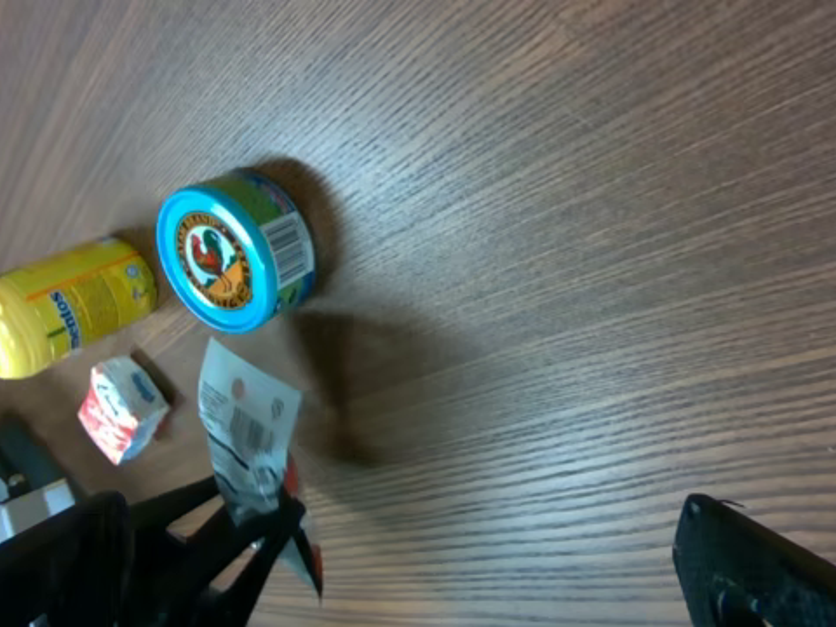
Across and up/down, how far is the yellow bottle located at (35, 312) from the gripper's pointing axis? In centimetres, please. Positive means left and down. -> (19.0, 4.8)
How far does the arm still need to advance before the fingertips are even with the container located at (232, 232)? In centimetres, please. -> 16.6
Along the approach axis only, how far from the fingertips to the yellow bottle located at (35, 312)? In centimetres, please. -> 18.8
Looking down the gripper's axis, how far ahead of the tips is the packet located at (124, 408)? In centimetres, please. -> 24.4
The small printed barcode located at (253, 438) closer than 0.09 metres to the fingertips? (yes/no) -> No.
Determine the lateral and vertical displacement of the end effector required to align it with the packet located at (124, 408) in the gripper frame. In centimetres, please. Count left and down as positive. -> (19.0, 14.5)
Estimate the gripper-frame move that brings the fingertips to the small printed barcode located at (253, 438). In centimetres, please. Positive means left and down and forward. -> (6.7, 8.2, 13.0)
